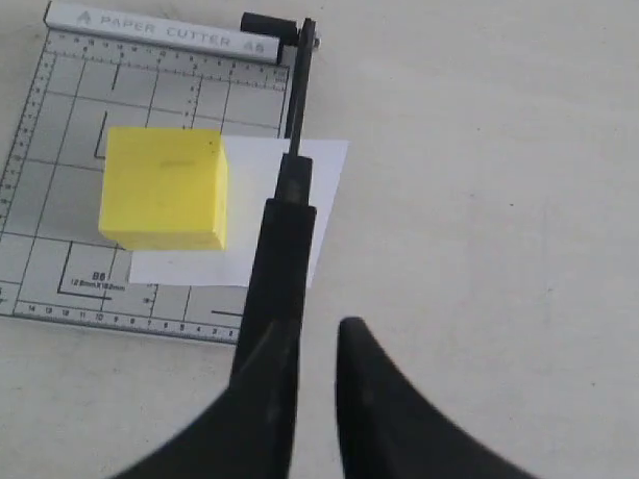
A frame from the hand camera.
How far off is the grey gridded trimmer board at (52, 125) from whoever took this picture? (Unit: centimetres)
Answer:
Approximately 34.3 centimetres
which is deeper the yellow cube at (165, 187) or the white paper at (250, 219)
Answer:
The white paper
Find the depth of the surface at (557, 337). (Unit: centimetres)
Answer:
Approximately 37.4 centimetres
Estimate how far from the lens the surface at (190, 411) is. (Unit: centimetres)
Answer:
Approximately 34.4 centimetres
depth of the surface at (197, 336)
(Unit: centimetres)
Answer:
Approximately 31.8 centimetres
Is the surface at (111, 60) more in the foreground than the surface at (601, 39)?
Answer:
Yes
